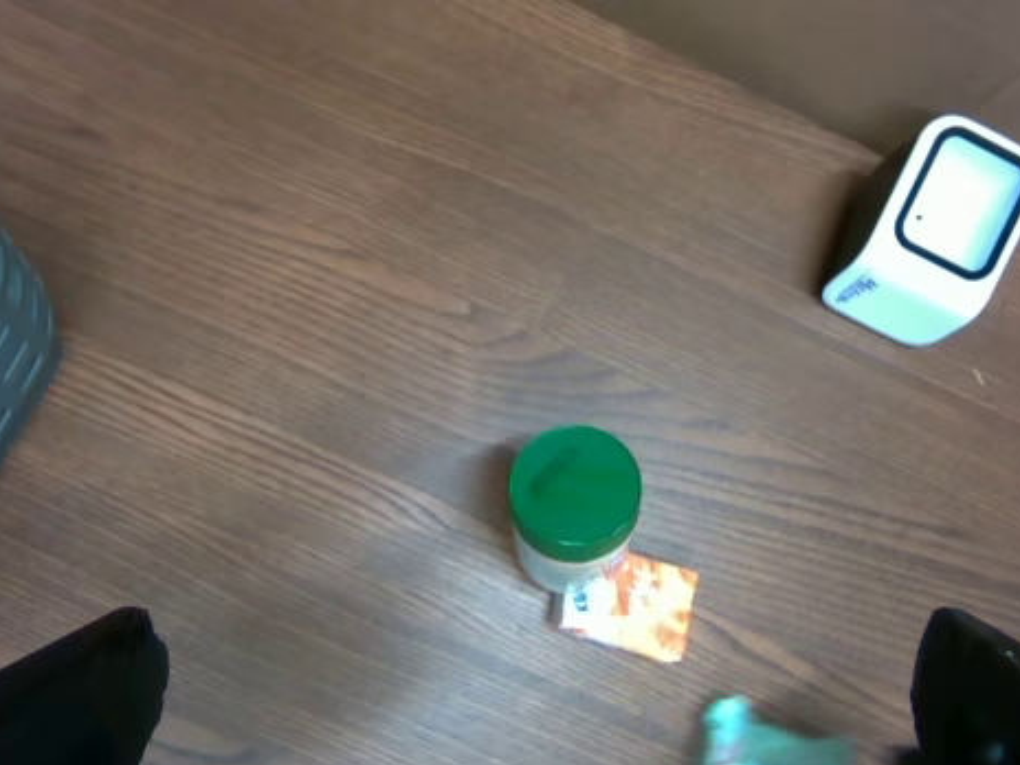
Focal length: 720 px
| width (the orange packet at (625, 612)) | 6.7 centimeters |
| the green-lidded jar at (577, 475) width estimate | 6.1 centimeters |
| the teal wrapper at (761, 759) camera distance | 42.4 centimeters |
